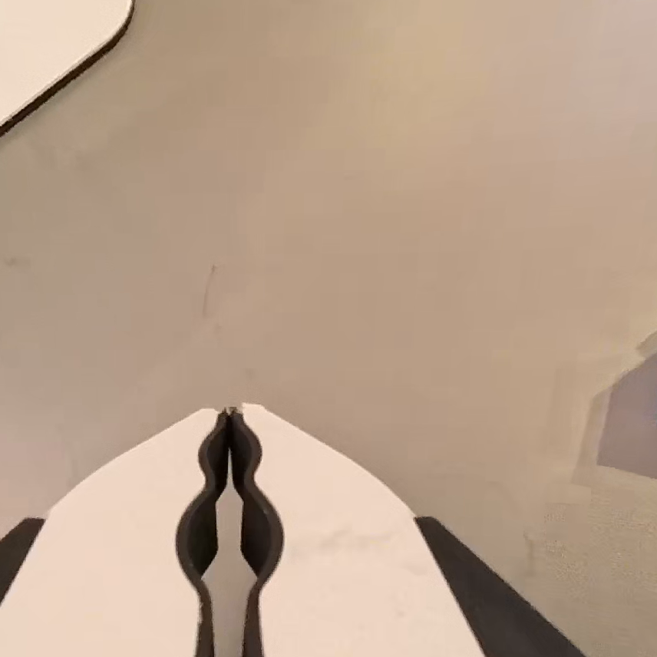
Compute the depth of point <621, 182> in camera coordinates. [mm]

approximately 208 millimetres

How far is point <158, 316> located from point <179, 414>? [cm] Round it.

approximately 3 centimetres

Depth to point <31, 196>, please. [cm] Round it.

approximately 22 centimetres

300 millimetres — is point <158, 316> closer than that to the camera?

yes

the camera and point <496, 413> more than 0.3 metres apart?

no

